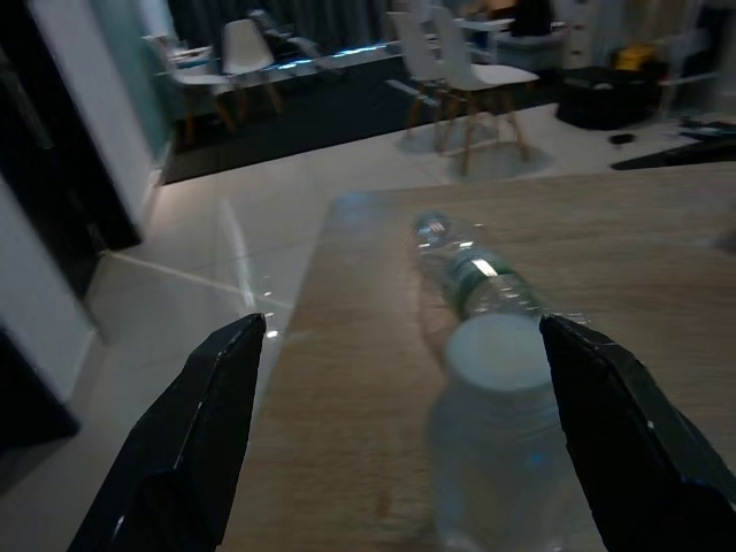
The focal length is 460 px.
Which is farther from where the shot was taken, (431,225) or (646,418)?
(431,225)

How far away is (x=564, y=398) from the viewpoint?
0.311 feet

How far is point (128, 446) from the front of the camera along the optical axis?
0.223 feet

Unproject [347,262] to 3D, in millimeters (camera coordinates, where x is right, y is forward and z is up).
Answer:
(-20, 471, 19)

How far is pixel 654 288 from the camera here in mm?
386

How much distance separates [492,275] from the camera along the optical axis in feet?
0.990

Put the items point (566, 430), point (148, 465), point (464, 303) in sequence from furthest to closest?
point (464, 303) → point (566, 430) → point (148, 465)

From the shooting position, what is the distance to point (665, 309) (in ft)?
1.186

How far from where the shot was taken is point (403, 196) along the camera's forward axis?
1.900ft

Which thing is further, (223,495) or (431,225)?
(431,225)

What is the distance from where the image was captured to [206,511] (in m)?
0.069

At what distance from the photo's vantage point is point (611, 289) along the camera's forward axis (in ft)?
1.285

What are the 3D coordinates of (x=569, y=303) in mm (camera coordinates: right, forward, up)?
(168, 383, -18)

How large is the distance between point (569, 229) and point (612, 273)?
83 millimetres

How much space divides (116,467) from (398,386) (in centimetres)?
27.4

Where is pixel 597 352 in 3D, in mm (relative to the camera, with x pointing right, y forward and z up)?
(42, 84, -13)

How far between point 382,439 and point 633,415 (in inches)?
9.29

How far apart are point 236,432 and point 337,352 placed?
0.926ft

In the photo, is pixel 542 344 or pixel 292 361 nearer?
pixel 542 344

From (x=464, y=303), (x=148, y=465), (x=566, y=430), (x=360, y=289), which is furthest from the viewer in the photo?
(x=360, y=289)

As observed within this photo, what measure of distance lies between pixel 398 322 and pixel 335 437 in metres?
0.121

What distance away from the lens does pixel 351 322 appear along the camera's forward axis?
1.296 ft

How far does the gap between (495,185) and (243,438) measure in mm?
543
